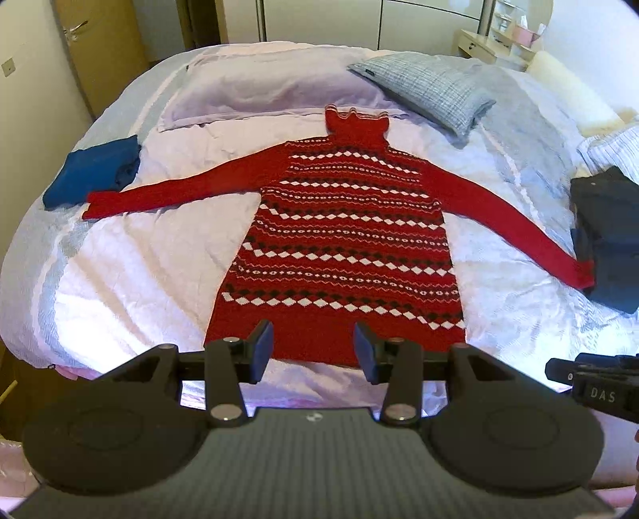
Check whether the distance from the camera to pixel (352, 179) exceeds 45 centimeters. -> Yep.
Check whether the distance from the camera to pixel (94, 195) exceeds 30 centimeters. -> Yep.
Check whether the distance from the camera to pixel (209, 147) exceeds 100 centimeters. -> Nope.
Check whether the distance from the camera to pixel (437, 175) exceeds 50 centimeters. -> Yep.
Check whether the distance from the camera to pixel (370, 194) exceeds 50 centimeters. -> Yep.
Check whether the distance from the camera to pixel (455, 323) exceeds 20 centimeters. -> Yep.
